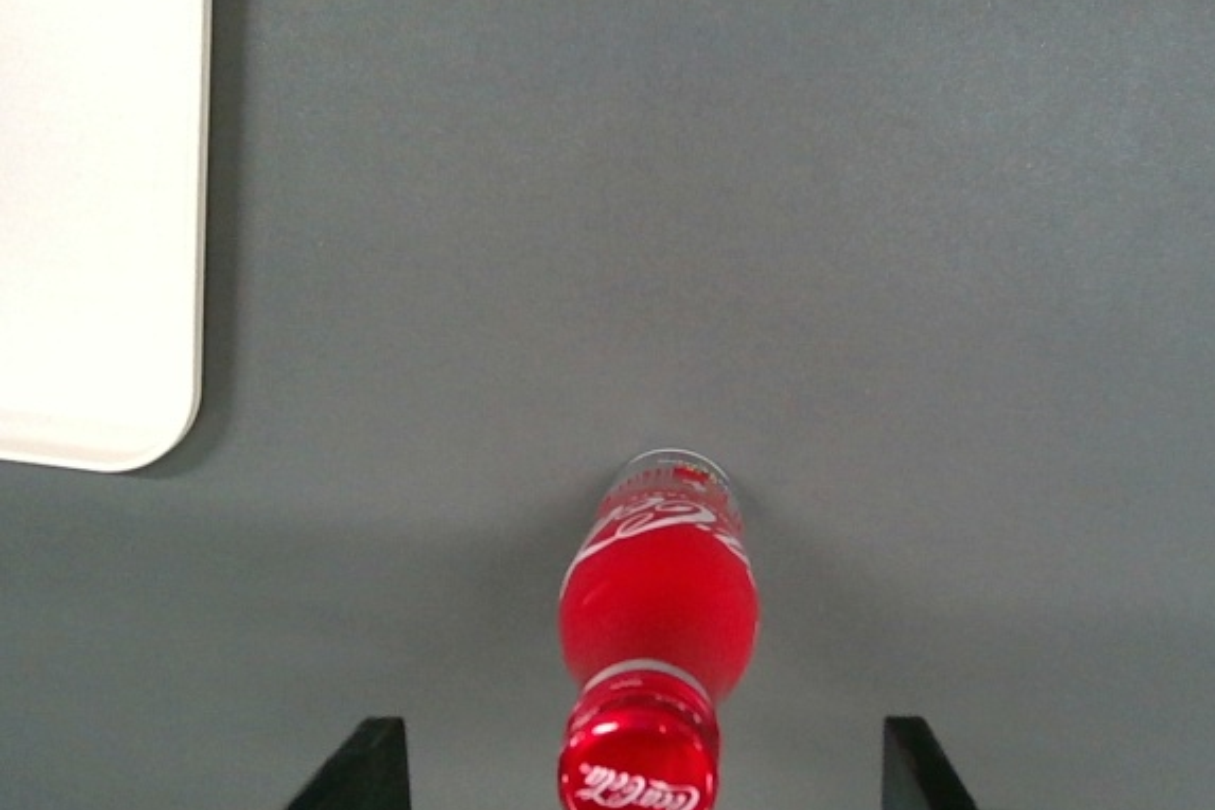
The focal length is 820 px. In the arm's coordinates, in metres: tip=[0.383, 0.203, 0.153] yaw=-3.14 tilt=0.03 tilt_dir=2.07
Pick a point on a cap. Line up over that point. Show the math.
Cap: pixel (643, 738)
Going straight down, the gripper lands at: (637, 733)
Offset right in the picture ≈ 0.002 m
Offset up in the picture ≈ 0.006 m
Picture right, in the arm's axes = (cos(yaw), sin(yaw)) = (cos(-3.14), sin(-3.14)) = (-1.000, -0.002)
Picture up, in the arm's axes = (-sin(yaw), cos(yaw)) = (0.002, -1.000)
Move = offset right × picture right + offset up × picture up = 0.002 × (-1.000, -0.002) + 0.006 × (0.002, -1.000) = (-0.002, -0.006) m
Goal = tip + move = (0.383, 0.203) + (-0.002, -0.006) = (0.381, 0.197) m
Length of the move = √((-0.002)² + (-0.006)²) = 0.006 m
Lined up already (within 0.02 m)? 0.006 < 0.02, so yes
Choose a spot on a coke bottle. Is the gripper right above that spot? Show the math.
Coke bottle: pixel (658, 590)
Going straight down, the gripper lands at: (637, 733)
Offset right in the picture ≈ 0.004 m
Offset up in the picture ≈ 0.016 m
Picture right, in the arm's axes = (cos(yaw), sin(yaw)) = (cos(-3.14), sin(-3.14)) = (-1.000, -0.002)
Picture up, in the arm's axes = (-sin(yaw), cos(yaw)) = (0.002, -1.000)
Move = offset right × picture right + offset up × picture up = 0.004 × (-1.000, -0.002) + 0.016 × (0.002, -1.000) = (-0.004, -0.016) m
Goal = tip + move = (0.383, 0.203) + (-0.004, -0.016) = (0.379, 0.187) m
Length of the move = √((-0.004)² + (-0.016)²) = 0.016 m
Lined up (within 0.02 m)? 0.016 < 0.02, so yes
